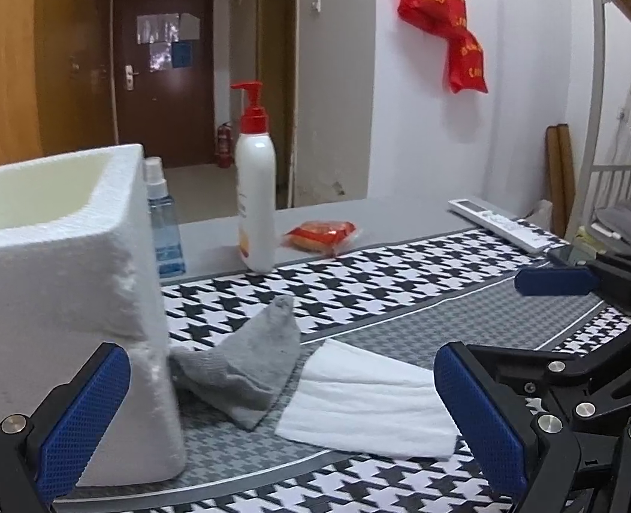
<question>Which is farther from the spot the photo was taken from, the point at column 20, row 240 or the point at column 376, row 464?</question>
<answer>the point at column 376, row 464</answer>
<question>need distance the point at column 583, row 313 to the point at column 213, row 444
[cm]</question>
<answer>roughly 40.0 cm</answer>
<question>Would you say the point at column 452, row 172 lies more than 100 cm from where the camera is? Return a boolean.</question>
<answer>true</answer>
